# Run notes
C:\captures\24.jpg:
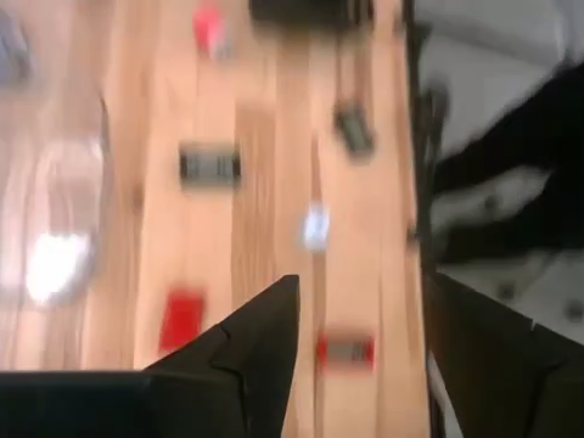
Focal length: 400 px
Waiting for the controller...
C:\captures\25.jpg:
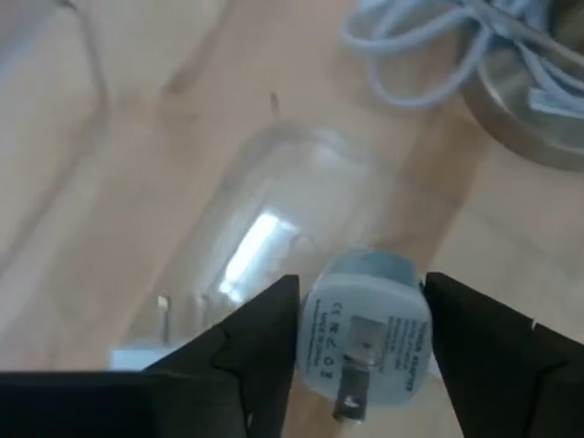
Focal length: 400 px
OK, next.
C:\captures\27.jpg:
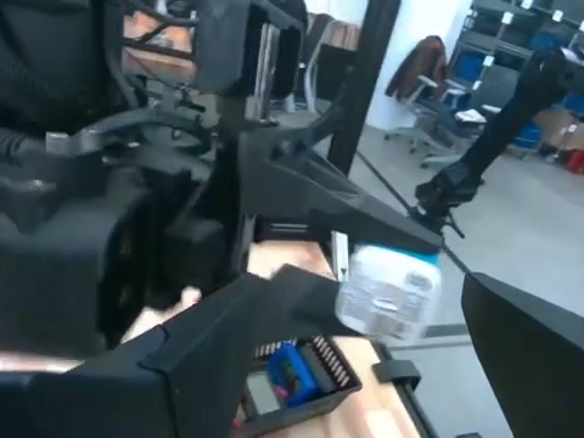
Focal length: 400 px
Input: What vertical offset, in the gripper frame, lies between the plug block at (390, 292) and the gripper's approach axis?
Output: down 0.020m
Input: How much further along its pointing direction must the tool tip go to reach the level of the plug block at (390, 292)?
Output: 0.034m
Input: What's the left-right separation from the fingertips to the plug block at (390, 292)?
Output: right 0.012m
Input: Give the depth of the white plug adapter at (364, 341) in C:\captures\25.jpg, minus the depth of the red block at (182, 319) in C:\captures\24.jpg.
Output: -0.306m
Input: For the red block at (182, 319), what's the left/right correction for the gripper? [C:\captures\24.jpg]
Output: left 0.159m
